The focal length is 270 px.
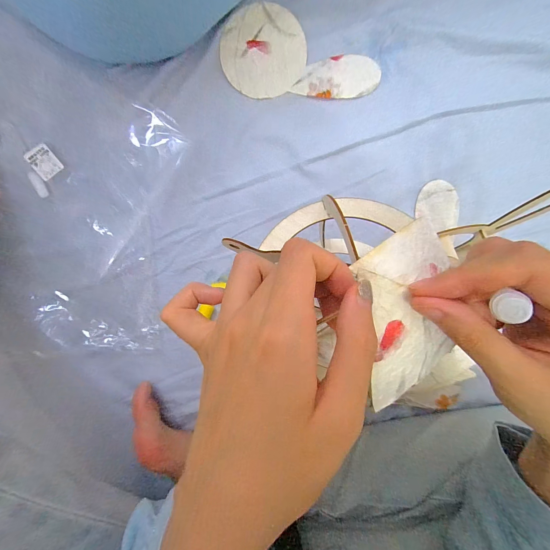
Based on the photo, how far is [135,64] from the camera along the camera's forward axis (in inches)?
13.52

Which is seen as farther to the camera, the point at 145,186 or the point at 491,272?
the point at 145,186

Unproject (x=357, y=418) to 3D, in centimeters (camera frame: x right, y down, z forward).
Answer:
(3.6, 6.2, 11.5)

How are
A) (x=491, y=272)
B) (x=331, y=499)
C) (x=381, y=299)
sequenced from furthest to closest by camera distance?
(x=331, y=499) > (x=381, y=299) > (x=491, y=272)

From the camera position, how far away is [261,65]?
339mm

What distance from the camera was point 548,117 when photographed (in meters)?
0.323

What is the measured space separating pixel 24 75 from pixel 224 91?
0.845 ft

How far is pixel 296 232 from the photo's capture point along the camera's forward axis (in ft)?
0.694

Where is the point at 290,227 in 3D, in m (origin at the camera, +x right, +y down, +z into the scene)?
(0.012, -0.038, 0.213)

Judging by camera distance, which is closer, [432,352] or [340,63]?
[432,352]

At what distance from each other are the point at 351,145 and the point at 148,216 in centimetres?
27.9

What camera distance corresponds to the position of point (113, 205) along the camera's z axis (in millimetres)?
347

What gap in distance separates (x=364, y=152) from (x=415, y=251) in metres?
0.234

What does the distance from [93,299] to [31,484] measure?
193mm

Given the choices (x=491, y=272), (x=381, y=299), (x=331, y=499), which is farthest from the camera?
(x=331, y=499)

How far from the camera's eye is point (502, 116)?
1.071 ft

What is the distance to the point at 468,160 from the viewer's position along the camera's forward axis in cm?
33.7

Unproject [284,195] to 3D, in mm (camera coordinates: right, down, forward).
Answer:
(12, -101, 340)

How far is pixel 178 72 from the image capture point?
0.339 meters

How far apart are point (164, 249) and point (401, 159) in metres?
0.327

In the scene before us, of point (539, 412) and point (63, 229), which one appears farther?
point (63, 229)

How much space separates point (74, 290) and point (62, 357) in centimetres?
9.0

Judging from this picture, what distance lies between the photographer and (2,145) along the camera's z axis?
0.338 meters
